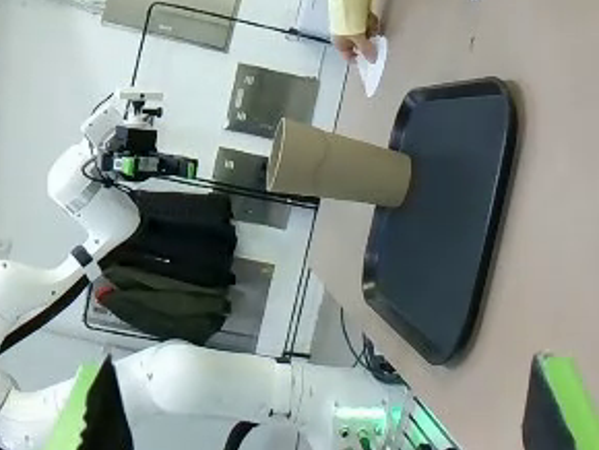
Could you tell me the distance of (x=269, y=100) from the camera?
4.534 metres

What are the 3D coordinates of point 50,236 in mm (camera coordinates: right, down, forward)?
(-1534, 85, 4447)

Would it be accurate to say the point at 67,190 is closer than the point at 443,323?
No

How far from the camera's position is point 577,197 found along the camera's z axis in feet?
1.638

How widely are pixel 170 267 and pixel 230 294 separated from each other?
0.522 metres

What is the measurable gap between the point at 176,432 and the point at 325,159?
4.047 metres

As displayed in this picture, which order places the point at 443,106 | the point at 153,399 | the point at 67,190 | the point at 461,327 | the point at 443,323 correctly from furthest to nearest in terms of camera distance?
the point at 67,190
the point at 153,399
the point at 443,106
the point at 443,323
the point at 461,327

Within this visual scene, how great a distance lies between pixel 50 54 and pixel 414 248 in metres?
3.987

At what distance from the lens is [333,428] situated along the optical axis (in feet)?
3.754

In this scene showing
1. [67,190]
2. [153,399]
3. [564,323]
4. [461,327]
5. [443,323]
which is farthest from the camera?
[67,190]

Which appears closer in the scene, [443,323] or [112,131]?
[443,323]

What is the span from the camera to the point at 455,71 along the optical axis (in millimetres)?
782

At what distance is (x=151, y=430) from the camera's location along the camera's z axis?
4527 mm

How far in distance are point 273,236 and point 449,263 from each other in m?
3.969

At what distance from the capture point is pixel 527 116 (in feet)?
1.952

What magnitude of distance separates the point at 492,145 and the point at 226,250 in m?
3.792

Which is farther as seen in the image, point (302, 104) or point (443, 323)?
point (302, 104)

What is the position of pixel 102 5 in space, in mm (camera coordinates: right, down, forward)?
(-1201, -1319, 4286)

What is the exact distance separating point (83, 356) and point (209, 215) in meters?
1.242

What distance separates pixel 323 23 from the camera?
449.3 cm

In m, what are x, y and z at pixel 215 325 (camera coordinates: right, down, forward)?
(-0.497, 0.600, 4.418)

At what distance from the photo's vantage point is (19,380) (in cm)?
451.6

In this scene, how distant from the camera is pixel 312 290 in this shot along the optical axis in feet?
15.559
